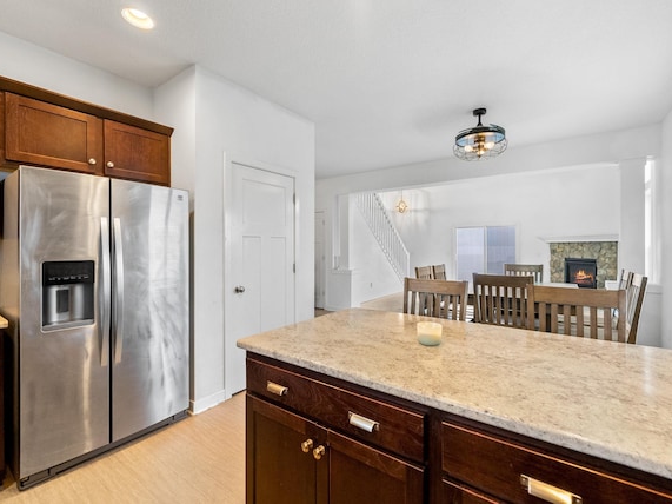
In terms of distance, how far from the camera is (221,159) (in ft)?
9.17

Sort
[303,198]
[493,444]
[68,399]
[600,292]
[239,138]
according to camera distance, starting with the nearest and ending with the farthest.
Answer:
[493,444] → [600,292] → [68,399] → [239,138] → [303,198]

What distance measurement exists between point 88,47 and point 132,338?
6.99 feet

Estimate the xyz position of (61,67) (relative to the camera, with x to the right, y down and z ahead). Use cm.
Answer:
(-209, -140, 254)

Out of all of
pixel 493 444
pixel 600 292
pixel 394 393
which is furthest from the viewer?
pixel 600 292

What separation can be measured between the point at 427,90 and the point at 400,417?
2.92 meters

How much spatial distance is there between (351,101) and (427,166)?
2521 mm

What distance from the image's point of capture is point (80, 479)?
6.19ft

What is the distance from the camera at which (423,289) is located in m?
2.26

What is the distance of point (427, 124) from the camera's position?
3787mm

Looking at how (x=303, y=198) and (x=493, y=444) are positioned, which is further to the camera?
(x=303, y=198)

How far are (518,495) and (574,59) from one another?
3030mm

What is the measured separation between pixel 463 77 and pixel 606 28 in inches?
37.7

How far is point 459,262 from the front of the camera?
8029mm

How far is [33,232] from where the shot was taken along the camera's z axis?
6.01 ft

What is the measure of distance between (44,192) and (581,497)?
2.59 meters

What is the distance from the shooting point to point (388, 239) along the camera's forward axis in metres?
7.98

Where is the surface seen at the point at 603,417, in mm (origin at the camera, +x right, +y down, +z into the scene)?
(623, 385, 737)

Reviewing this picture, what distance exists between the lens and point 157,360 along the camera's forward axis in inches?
91.2

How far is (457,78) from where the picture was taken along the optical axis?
9.06 ft

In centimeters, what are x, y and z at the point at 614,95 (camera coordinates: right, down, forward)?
(267, -149, 302)

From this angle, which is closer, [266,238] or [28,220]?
[28,220]

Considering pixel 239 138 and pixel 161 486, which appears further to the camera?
pixel 239 138
